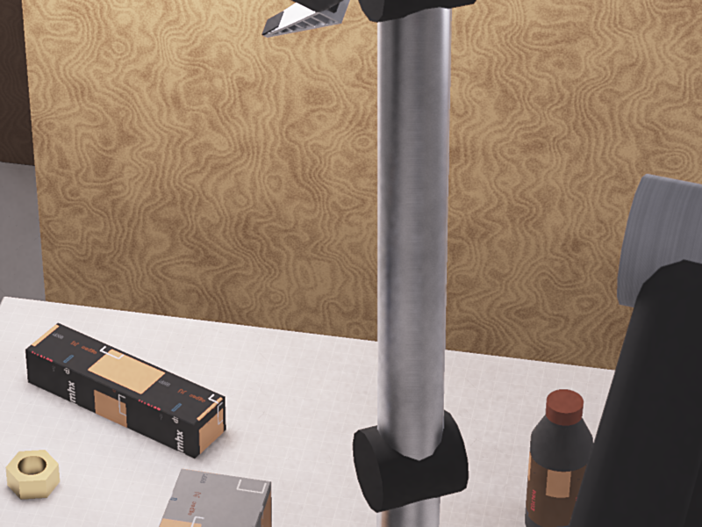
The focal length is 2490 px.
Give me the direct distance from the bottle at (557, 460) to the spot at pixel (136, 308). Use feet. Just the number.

2.1

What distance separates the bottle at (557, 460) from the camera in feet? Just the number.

6.5

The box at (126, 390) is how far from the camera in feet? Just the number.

7.0

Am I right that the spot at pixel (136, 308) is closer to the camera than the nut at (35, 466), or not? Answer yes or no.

No

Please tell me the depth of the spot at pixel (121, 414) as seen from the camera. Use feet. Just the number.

7.1

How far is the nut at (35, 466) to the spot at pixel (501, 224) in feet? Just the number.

1.7

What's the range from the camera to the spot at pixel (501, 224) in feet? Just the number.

7.7

